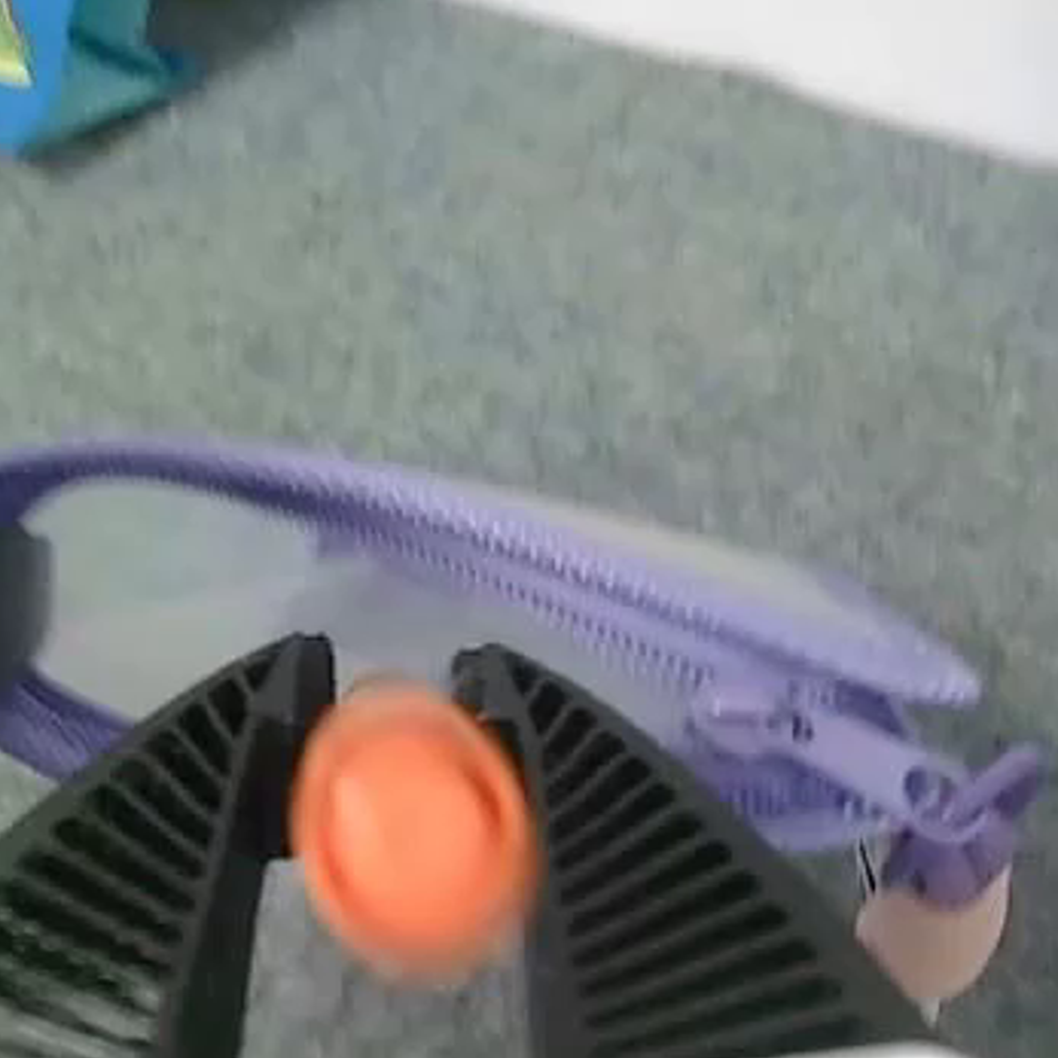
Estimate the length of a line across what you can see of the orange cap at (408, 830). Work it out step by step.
Actual size ≈ 1.8 cm
Edges: (294, 830), (532, 830)
Apparent size = 532 - 294 = 238 px
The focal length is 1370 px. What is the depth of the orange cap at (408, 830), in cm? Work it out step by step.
Distance from the camera = focal length · actual size / apparent size = 1370 · 1.8 / 238 = 10.4 cm
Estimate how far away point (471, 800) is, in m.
0.104
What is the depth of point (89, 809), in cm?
9.7
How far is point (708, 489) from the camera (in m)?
0.369
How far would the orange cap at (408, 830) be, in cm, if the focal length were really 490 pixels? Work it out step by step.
Distance from the camera = focal length · actual size / apparent size = 490 · 1.8 / 238 = 3.7 cm
